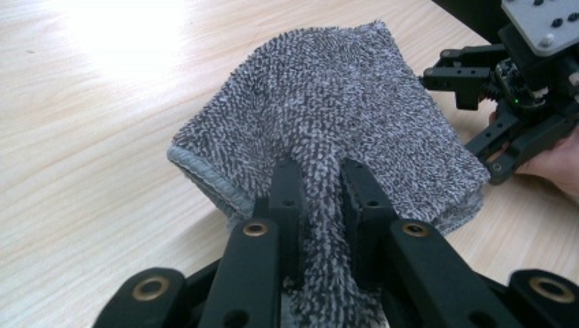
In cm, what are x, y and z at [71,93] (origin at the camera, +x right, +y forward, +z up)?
(-15.7, 21.1, 5.1)

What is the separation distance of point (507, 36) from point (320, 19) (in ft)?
0.63

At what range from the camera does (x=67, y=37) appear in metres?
0.23

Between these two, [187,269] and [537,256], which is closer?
[187,269]

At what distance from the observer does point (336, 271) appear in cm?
7.8

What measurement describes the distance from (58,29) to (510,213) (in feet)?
1.33

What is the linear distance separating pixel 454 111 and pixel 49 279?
354mm

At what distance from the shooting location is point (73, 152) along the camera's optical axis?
0.19 m

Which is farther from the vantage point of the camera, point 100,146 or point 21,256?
point 100,146

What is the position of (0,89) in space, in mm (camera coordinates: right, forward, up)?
(-196, 200, 51)

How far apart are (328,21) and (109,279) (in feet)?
1.05

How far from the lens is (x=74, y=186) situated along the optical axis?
0.18m

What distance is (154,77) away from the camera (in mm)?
237

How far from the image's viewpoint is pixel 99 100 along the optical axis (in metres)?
0.21

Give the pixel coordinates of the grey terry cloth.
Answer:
(328, 103)

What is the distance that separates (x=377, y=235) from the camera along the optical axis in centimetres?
7.4

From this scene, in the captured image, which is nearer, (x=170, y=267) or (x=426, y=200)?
(x=426, y=200)

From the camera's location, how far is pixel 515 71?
21.2cm
